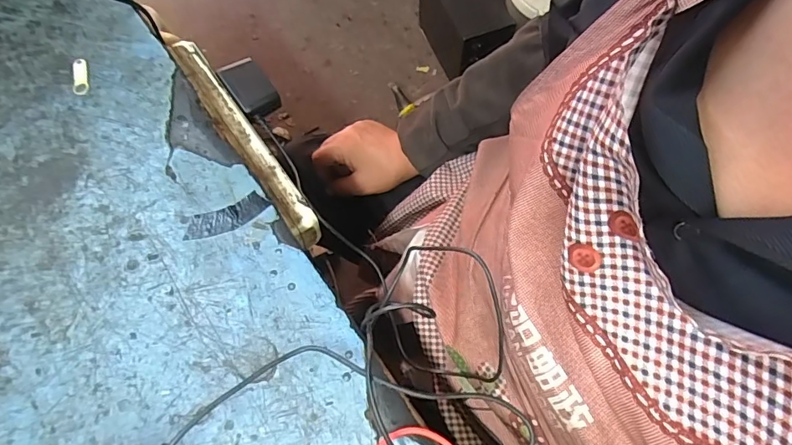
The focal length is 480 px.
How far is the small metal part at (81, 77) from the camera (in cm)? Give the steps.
Edge pixels: (80, 58), (81, 95)
True size ≈ 2.9 cm
Apparent size = sqrt((81 - 80)^2 + (95 - 58)^2) = 37 px
Distance from the camera = focal length * true size / apparent size = 480 * 2.9 / 37 = 37.6 cm
